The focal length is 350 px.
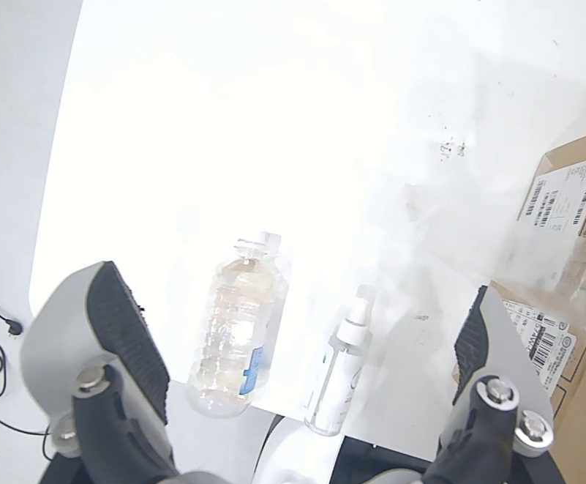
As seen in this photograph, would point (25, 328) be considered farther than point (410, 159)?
Yes

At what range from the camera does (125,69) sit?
376mm

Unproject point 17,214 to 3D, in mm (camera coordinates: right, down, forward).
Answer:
(-843, -86, 1071)

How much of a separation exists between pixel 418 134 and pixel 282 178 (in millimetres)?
138

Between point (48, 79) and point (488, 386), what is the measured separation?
4.422ft

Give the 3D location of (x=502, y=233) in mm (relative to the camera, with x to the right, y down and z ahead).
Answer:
(203, -8, 331)

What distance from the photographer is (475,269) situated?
0.337 meters

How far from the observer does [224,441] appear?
1.002 metres

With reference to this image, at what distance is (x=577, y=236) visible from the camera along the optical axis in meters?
0.214

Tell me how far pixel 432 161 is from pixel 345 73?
0.388 ft

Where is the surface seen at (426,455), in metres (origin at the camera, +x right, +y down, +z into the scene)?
(0.144, 0.230, 0.349)

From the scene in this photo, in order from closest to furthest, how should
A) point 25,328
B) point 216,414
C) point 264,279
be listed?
1. point 216,414
2. point 264,279
3. point 25,328

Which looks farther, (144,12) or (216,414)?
(144,12)

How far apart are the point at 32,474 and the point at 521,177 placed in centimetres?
156.8

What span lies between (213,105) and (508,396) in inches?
14.15

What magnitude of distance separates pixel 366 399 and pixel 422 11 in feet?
1.265

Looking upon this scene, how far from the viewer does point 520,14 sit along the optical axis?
31.8 cm

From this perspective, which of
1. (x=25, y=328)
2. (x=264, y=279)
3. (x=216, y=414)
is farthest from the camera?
(x=25, y=328)

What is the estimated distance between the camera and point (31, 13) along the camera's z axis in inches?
41.96

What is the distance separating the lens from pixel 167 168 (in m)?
0.375

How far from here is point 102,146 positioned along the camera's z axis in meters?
0.384

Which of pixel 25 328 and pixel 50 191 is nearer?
pixel 50 191

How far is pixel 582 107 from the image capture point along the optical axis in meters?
0.314
